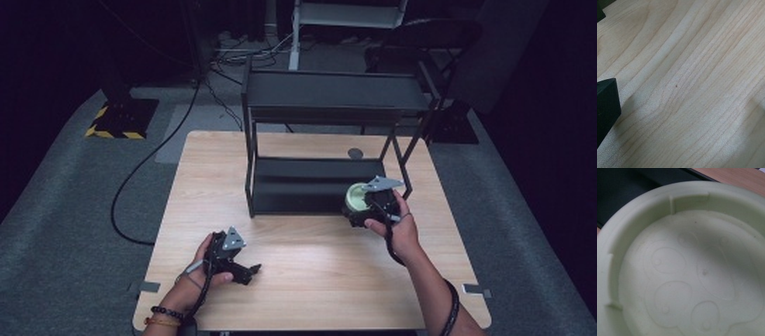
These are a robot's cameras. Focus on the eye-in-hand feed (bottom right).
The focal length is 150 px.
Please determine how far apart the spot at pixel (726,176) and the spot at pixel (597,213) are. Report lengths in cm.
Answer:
About 25.7 cm
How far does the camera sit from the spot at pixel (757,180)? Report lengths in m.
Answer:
About 0.318 m
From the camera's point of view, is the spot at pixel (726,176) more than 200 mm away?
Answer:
Yes
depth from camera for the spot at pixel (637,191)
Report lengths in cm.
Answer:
About 25.0 cm
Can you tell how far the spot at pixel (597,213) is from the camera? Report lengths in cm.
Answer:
About 21.7 cm
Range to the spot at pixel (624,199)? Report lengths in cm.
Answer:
About 23.8 cm
